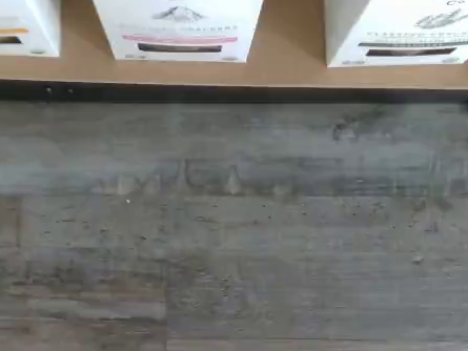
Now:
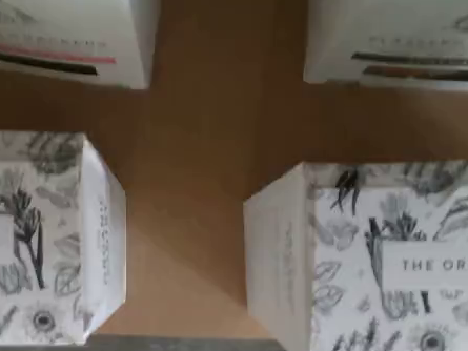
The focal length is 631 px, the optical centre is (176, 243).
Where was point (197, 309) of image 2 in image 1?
[292, 67]
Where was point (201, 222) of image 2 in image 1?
[295, 9]
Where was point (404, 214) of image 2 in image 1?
out of view
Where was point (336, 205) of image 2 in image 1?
out of view
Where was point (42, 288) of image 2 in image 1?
out of view
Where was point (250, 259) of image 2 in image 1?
[332, 16]
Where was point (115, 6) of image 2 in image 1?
out of view
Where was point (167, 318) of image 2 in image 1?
[273, 74]
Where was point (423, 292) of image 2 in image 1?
out of view
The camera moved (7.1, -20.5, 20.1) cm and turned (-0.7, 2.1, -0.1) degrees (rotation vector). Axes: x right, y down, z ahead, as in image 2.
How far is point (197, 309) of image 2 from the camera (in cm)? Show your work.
Match in image 1: (292, 67)
Lens distortion: small
Without the rotation = (292, 67) rotated by (0.7, -2.1, 0.1) degrees = (269, 60)
Shift in y = 60 - 309 = -249 px
Pixels from centre = 60 - 243 = -183 px
Depth = (focal length × move down - pixels from centre × move ahead) / shift = (631 × (-20.5) - (-183) × 20.1) / (-249) = (-12935.5 - (-3678.3)) / (-249) = -9257.2 / (-249) = 37.2 cm
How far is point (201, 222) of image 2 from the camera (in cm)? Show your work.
Match in image 1: (295, 9)
Lens distortion: small
Without the rotation = (295, 9) rotated by (0.7, -2.1, 0.1) degrees = (272, 2)
Shift in y = 2 - 222 = -220 px
Pixels from centre = 2 - 243 = -241 px
Depth = (focal length × move down - pixels from centre × move ahead) / shift = (631 × (-20.5) - (-241) × 20.1) / (-220) = (-12935.5 - (-4844.1)) / (-220) = -8091.4 / (-220) = 36.8 cm
